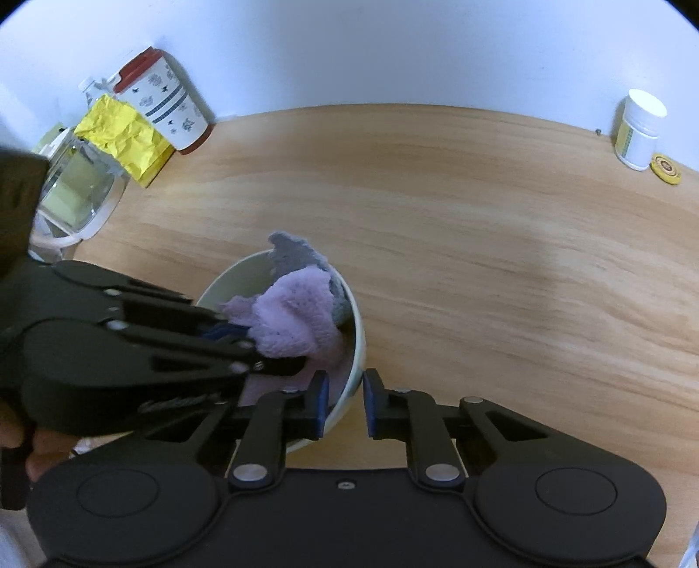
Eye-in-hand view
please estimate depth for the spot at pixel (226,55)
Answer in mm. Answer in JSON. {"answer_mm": 295}
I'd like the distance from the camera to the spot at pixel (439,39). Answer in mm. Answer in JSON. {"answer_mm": 210}
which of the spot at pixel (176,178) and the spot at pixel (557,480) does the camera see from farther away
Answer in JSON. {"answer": "spot at pixel (176,178)"}
